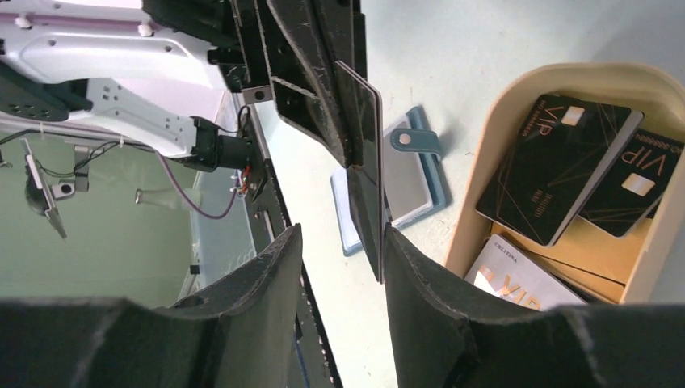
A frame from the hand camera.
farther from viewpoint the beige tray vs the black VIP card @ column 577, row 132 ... black VIP card
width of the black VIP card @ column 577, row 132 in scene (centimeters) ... 5.3
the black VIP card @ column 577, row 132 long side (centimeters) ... 8.4
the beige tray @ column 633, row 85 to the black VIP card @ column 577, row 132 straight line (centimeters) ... 3.4
